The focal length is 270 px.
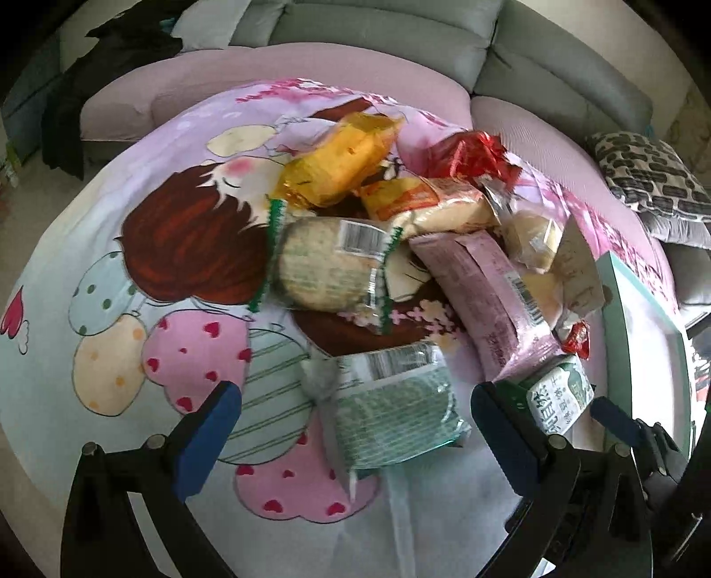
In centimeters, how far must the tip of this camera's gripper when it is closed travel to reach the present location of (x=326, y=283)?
4.9

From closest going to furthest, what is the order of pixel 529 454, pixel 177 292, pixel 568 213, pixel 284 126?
pixel 529 454
pixel 177 292
pixel 284 126
pixel 568 213

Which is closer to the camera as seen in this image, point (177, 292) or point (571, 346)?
point (177, 292)

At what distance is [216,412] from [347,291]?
85 mm

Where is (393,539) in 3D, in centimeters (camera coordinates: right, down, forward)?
(1.9, 11.7, 9.9)

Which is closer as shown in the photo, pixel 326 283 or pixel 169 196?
pixel 326 283

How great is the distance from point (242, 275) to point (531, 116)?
91.4cm

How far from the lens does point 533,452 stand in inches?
2.36

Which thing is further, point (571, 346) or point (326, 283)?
point (571, 346)

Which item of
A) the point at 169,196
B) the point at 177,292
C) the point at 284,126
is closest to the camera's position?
the point at 177,292

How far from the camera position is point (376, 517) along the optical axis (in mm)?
104

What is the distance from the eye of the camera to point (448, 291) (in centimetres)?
16.2

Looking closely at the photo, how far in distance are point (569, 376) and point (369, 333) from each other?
13.5 cm

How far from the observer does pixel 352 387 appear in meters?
0.109

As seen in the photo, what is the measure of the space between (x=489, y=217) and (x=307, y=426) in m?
0.180

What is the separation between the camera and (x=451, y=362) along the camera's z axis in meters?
0.151

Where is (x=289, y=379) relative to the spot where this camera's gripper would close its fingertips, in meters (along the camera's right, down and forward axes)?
(-0.032, 0.002, 0.000)

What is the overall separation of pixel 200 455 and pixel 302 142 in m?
0.244

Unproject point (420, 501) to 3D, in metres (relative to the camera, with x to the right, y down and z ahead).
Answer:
(0.034, 0.099, 0.111)

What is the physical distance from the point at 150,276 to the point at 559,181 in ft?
1.862

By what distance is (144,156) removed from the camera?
0.184 metres

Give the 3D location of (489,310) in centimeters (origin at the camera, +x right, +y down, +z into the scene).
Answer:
(7.6, 0.2, 14.1)

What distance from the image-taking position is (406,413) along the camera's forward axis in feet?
0.353

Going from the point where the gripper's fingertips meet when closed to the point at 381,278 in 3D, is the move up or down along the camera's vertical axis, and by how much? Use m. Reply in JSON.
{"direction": "up", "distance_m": 0.049}

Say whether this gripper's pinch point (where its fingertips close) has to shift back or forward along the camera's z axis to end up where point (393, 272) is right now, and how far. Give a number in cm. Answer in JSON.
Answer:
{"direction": "forward", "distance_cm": 4.4}

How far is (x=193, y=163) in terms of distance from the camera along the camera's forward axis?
0.183 meters

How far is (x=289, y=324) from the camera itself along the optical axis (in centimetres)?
14.5
